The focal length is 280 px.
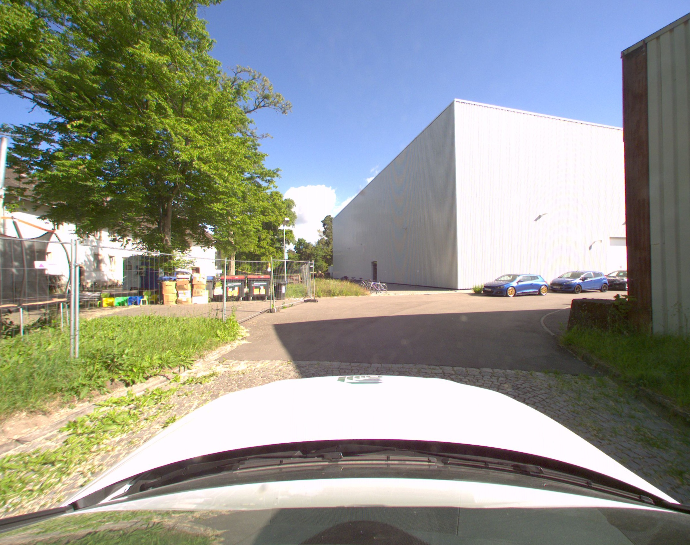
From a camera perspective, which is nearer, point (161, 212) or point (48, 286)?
point (48, 286)

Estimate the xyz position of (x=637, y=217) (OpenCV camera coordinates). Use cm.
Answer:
(568, -106, 512)

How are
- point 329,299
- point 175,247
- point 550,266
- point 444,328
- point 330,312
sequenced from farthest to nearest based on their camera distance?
point 550,266 → point 175,247 → point 329,299 → point 330,312 → point 444,328

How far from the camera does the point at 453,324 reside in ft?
25.5

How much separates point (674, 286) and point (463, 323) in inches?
165

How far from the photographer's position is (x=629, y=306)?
519 cm

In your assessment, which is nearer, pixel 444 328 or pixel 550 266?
pixel 444 328

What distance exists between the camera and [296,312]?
10653mm

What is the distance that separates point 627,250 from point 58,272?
126 ft

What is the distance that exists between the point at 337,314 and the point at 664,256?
7.86 m

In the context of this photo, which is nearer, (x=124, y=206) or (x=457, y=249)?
(x=124, y=206)

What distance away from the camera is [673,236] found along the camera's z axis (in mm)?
4588

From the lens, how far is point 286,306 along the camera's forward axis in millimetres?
11942

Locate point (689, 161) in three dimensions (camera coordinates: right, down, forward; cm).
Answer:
(576, -182, 436)

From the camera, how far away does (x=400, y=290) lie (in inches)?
878

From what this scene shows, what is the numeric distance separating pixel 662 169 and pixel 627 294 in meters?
2.28

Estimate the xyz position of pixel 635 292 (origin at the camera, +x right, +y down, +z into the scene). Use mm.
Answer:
(5682, 395, 5168)

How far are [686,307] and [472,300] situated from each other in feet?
32.1

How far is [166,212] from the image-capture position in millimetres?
15333

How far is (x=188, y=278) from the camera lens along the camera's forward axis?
14.7 metres

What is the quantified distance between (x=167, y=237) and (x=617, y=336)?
18.5 metres

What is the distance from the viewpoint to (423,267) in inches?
1015

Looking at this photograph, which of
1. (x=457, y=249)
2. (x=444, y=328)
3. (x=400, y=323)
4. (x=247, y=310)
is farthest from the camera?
(x=457, y=249)
